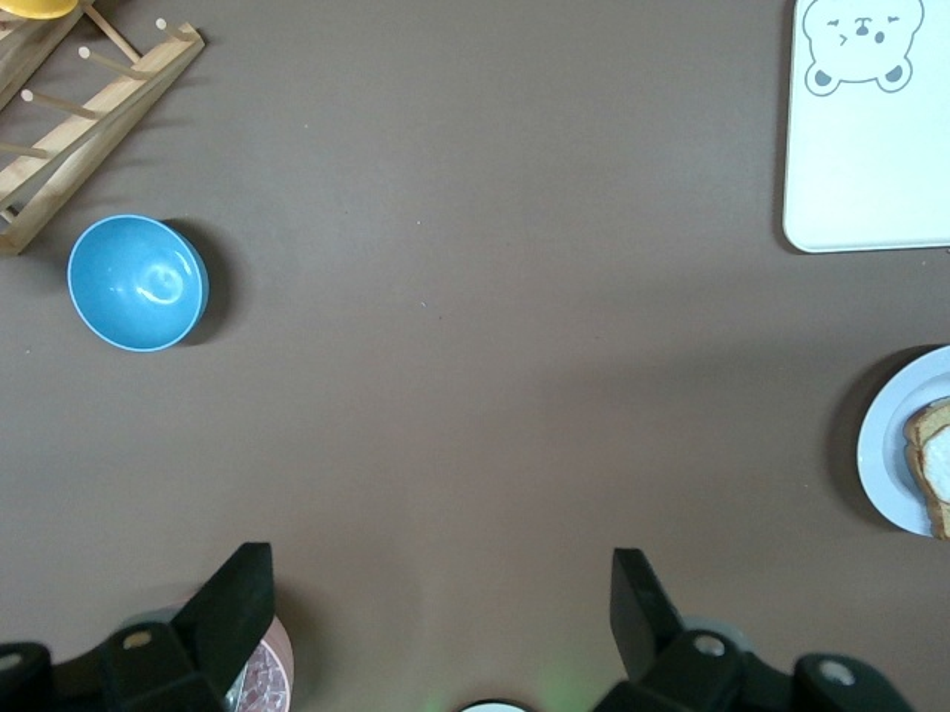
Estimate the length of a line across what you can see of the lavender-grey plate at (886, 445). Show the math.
True span ≈ 17.7 cm
Edge pixels: (892, 522), (909, 364)
Span in the image = √((909 - 892)² + (522 - 364)²) = 159 px
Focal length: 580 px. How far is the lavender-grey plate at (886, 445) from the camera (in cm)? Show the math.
Depth = focal length × true span / span in the image = 580 × 17.7 / 159 = 64.6 cm
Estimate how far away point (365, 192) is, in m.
0.600
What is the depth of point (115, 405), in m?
0.647
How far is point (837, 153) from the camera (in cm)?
58.5
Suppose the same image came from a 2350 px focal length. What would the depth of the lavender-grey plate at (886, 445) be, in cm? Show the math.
Depth = focal length × true span / span in the image = 2350 × 17.7 / 159 = 261.6 cm
